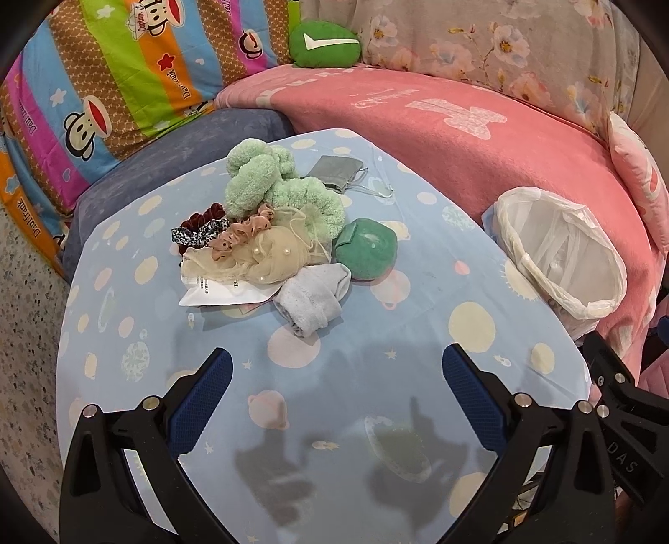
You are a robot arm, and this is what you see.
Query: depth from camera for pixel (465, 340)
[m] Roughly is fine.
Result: Pixel (465, 340) has a depth from the camera of 0.22 m.
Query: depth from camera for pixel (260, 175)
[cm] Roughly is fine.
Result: From where the picture was taken, pixel (260, 175) is about 22 cm away.
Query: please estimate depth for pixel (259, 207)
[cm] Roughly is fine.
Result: Seen from the camera, pixel (259, 207) lies at a depth of 24 cm.
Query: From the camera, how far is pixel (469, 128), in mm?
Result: Pixel (469, 128) lies at roughly 423 mm from the camera.
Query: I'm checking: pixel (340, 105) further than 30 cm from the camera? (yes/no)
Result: yes
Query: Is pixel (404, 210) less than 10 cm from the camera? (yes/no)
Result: no
